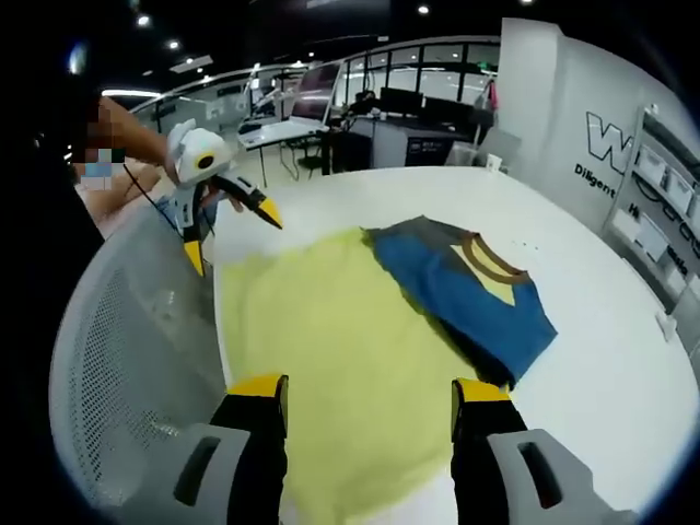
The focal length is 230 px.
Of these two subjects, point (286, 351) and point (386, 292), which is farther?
point (386, 292)

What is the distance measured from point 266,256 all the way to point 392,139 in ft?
7.219

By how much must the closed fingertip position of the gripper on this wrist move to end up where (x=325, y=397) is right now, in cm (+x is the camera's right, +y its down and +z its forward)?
(-4.8, 6.3, 7.0)

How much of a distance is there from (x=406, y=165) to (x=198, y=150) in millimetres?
2203

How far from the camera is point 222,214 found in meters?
0.446

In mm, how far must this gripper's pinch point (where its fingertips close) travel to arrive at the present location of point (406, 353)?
120

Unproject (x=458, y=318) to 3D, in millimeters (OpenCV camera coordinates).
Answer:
(117, 55, 264)

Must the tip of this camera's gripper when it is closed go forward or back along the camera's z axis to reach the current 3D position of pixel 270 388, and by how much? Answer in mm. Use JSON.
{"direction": "back", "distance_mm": 45}

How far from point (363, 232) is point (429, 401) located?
27.4 centimetres

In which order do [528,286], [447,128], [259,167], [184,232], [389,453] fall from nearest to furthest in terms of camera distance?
[389,453] → [184,232] → [528,286] → [447,128] → [259,167]

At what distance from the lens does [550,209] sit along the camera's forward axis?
656 mm

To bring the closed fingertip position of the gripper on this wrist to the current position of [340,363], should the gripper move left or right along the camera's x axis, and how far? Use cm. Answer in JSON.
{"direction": "left", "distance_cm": 3.5}

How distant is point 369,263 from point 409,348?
14.5cm

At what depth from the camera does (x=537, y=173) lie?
175.7 centimetres

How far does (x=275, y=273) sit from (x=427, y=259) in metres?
0.228

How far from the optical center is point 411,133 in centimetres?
188.3

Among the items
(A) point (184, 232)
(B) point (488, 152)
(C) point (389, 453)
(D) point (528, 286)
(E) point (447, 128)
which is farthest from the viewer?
(E) point (447, 128)

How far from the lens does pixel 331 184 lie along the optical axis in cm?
57.4

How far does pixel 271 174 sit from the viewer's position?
2761mm

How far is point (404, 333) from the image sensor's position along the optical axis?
0.845 ft

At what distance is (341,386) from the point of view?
207 millimetres

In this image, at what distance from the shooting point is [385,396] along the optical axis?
202 mm

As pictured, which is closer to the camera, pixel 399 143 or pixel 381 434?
pixel 381 434

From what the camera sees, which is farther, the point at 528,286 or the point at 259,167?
the point at 259,167

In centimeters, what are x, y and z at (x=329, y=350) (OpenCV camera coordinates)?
(-3.6, 8.2, 23.7)

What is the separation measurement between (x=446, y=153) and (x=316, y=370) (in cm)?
255.4

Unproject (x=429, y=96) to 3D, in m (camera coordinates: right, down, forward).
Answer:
(1.068, -2.875, 2.839)
